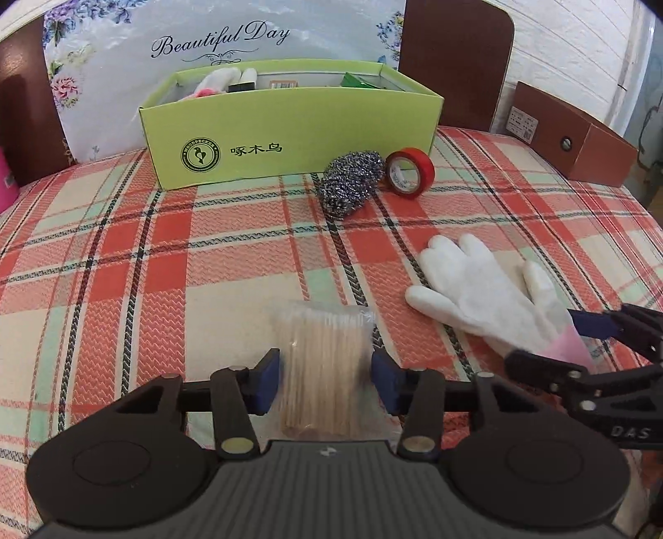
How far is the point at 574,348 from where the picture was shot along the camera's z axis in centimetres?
15.9

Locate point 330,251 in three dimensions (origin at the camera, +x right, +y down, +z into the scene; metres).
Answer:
(0.002, -0.021, 0.220)

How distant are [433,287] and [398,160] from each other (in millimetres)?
127

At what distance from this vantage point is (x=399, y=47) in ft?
1.066

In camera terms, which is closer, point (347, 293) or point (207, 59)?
point (347, 293)

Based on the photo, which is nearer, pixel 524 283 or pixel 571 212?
pixel 524 283

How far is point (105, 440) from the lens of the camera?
0.051 meters

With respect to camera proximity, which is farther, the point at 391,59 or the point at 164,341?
the point at 391,59

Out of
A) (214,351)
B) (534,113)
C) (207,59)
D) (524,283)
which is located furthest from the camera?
(534,113)

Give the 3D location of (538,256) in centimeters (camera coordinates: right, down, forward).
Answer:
(20.3, -2.3, 24.5)

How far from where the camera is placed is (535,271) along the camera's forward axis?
0.689 feet

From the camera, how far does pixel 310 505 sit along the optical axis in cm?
4.4

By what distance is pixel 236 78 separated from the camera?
0.293 meters

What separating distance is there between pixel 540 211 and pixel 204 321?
37.0 centimetres

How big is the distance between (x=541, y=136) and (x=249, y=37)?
18.74 inches

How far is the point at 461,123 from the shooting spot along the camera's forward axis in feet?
1.431

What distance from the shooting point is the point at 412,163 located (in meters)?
0.249

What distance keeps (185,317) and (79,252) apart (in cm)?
13.5

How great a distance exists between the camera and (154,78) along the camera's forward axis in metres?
0.276

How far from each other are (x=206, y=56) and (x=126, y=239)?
0.248 metres

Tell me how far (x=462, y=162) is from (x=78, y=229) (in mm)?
433

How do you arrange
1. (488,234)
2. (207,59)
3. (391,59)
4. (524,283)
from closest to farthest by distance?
(524,283), (488,234), (207,59), (391,59)

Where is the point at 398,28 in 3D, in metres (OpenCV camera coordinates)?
(0.096, -0.338, 0.302)
